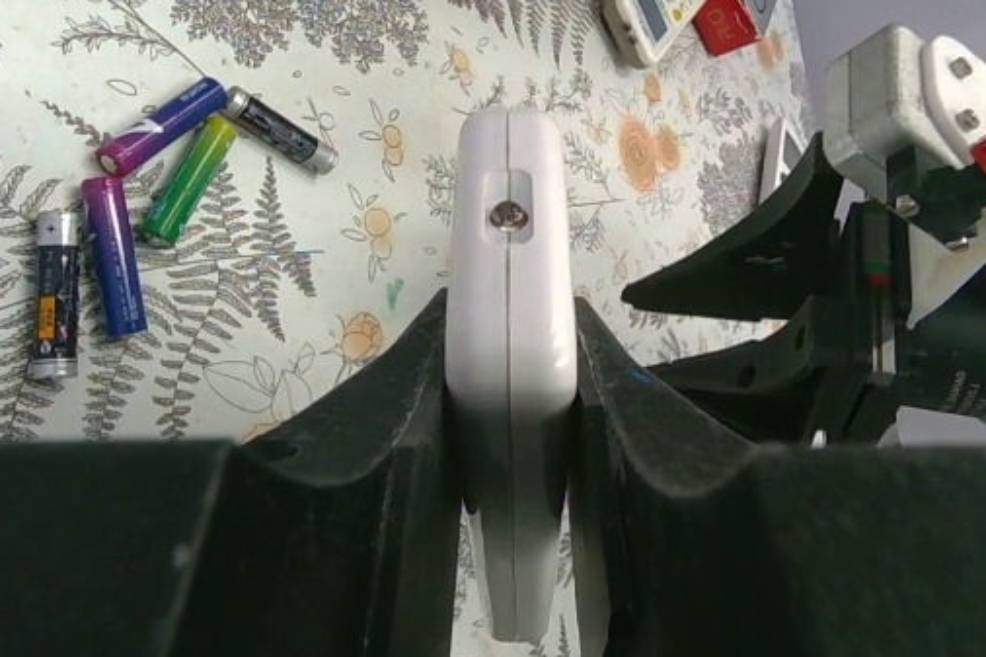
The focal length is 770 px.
the longer white remote at (509, 293) span across: 1.6cm
viewer distance to the longer white remote at (509, 293): 10.1cm
camera depth of the small white remote at (651, 4): 45.9cm
